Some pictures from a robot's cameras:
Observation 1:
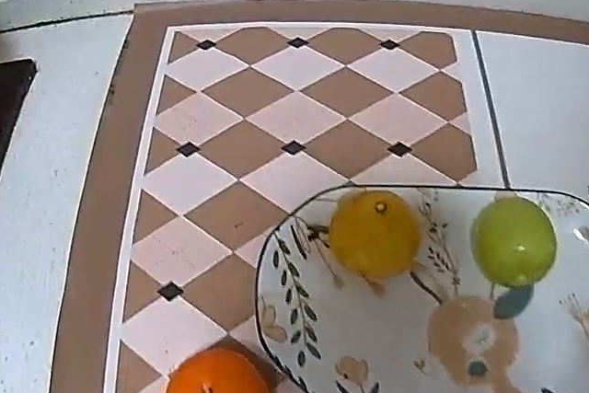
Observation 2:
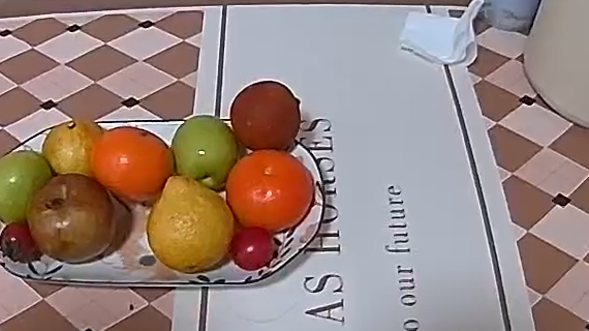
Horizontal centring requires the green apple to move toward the right.
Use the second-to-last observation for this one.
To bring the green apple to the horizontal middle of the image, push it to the left.
